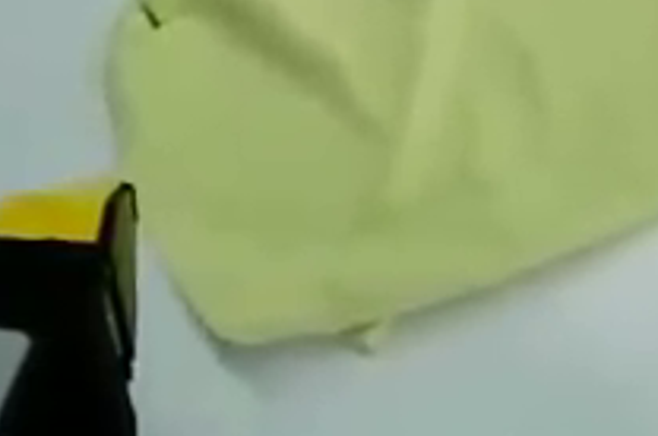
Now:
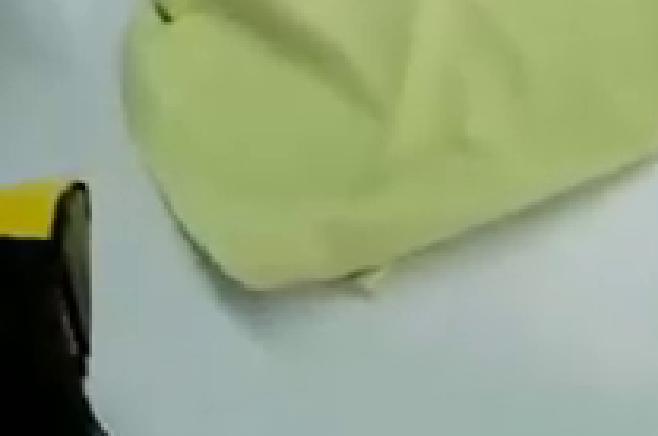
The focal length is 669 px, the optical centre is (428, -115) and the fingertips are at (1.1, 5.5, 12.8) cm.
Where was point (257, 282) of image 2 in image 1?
[246, 338]
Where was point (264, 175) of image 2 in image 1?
[255, 210]
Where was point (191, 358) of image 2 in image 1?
[180, 414]
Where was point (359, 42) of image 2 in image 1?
[361, 55]
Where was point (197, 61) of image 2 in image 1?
[185, 73]
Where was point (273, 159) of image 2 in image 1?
[266, 192]
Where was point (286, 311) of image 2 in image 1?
[280, 368]
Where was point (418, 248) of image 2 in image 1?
[424, 304]
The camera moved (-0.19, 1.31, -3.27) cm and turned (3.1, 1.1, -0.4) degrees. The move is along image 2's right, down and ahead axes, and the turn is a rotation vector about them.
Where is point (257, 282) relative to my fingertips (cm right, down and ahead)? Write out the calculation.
Match in image 1: (246, 338)
Lens distortion: too large to triangulate
Estimated depth ≈ 19.6 cm
Right of the camera ≈ -5.9 cm
Down from the camera ≈ 13.7 cm
Offset = (right, down, depth) - fingertips = (-5.9, 13.7, 19.6) - (1.1, 5.5, 12.8) = (-7.0, 8.2, 6.8) cm
Would the fingertips close on that exact spot? no
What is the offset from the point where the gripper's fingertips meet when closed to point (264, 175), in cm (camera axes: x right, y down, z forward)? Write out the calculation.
Match in image 1: (255, 210)
Lens distortion: too large to triangulate
Estimated depth ≈ 24.2 cm
Right of the camera ≈ -6.5 cm
Down from the camera ≈ 11.5 cm
Offset = (right, down, depth) - fingertips = (-6.5, 11.5, 24.2) - (1.1, 5.5, 12.8) = (-7.6, 6.0, 11.4) cm
Would the fingertips close on that exact spot? no
